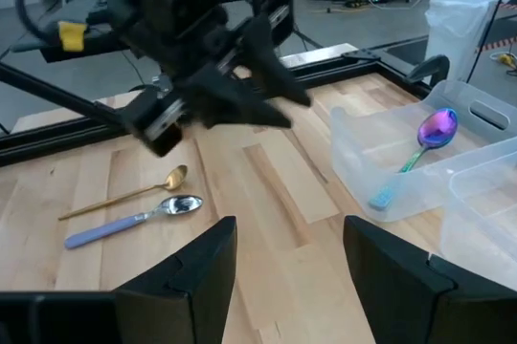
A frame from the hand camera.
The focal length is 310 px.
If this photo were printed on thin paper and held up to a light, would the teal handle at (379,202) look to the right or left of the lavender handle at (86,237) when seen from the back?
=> Left.
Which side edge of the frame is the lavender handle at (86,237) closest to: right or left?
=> Left.
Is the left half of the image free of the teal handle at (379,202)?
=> Yes.
